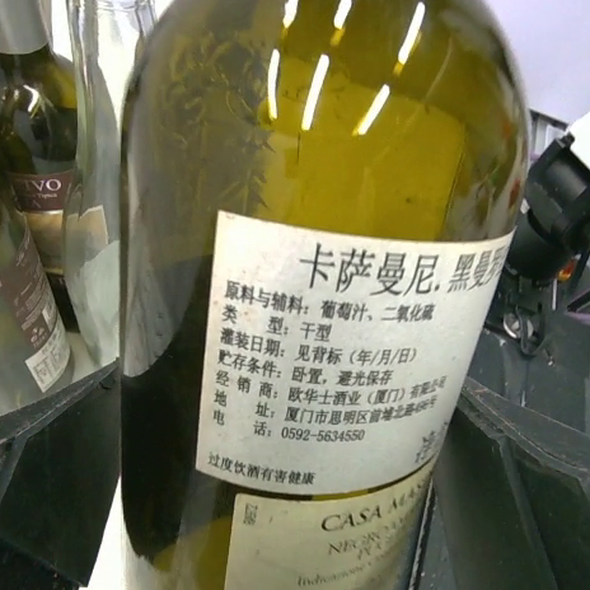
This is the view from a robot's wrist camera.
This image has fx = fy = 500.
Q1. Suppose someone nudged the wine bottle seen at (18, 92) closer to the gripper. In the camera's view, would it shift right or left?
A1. Right

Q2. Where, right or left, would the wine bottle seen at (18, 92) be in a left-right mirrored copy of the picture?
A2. Right

